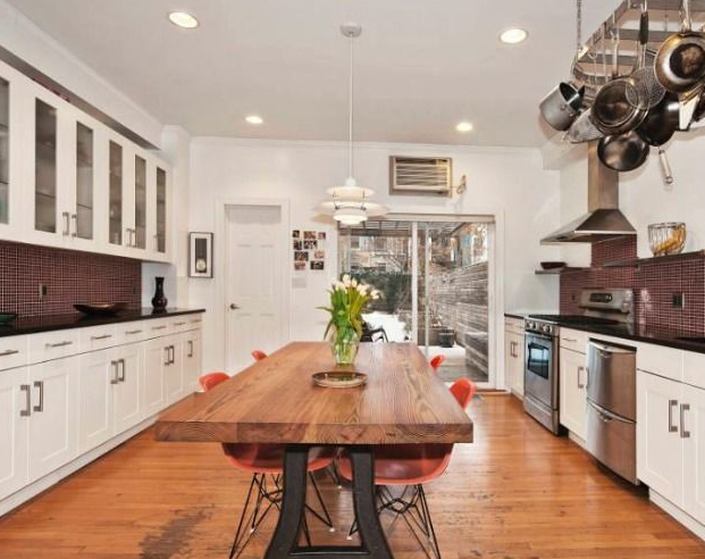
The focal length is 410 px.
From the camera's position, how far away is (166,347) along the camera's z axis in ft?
12.0

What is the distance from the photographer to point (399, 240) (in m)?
4.90

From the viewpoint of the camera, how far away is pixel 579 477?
265 cm

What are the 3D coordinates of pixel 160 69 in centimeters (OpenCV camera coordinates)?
(-147, -160, 316)

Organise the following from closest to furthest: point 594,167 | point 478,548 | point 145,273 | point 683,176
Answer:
point 478,548, point 683,176, point 594,167, point 145,273

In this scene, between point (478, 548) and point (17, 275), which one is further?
point (17, 275)

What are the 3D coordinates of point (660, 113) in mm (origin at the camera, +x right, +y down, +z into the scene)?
(1649, -891, 2234)

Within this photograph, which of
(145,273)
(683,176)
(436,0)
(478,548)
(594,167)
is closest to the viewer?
(478,548)

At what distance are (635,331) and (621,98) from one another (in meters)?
1.46

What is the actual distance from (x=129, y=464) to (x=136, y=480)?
0.94 feet

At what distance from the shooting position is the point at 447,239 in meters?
4.94

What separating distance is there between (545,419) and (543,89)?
9.05ft

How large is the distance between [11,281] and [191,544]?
2190 mm

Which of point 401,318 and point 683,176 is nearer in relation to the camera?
point 683,176

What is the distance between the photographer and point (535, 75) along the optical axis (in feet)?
10.4

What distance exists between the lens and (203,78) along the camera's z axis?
3.29m

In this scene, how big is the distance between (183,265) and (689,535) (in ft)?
14.7

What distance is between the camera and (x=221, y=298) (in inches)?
180

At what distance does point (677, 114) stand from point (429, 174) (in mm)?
2662

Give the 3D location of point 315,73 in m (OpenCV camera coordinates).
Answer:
(-0.29, -1.57, 3.16)

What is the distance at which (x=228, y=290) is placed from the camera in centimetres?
466

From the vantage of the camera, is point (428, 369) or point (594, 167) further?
point (594, 167)

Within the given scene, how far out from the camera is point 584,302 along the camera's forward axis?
159 inches
